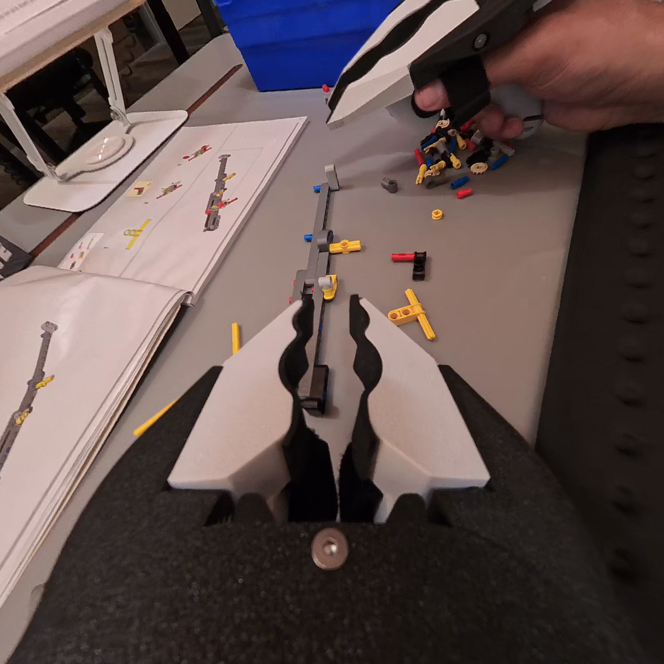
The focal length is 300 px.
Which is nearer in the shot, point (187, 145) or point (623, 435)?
point (623, 435)

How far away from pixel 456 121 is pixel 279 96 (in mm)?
325

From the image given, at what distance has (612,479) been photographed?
11.5cm

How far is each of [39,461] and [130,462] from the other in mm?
208

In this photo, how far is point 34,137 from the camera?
147.8 cm

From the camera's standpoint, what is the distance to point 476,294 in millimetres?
194

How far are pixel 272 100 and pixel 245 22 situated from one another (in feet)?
0.25

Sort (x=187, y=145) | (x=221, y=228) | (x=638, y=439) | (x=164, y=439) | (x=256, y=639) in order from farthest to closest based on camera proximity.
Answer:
1. (x=187, y=145)
2. (x=221, y=228)
3. (x=638, y=439)
4. (x=164, y=439)
5. (x=256, y=639)

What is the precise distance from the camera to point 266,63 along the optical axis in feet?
1.32

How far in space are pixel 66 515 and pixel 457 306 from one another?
271 millimetres

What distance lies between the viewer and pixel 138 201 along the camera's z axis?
351 mm

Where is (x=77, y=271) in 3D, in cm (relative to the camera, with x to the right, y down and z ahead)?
(-24.1, -5.7, 29.2)

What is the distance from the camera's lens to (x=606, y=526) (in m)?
0.11

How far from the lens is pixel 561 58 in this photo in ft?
0.56

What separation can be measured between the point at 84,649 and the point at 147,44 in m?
4.91

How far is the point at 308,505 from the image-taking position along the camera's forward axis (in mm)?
154

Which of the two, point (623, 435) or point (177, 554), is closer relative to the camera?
point (177, 554)

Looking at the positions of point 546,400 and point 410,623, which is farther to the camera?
point 546,400

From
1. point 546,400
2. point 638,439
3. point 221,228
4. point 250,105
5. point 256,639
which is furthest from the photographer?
point 250,105

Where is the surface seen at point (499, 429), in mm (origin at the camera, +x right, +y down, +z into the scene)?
(42, 24, 74)

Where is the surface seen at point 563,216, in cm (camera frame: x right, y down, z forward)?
(16.0, -8.0, 20.9)

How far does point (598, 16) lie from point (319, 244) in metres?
0.20

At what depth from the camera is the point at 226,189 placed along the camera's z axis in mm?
322
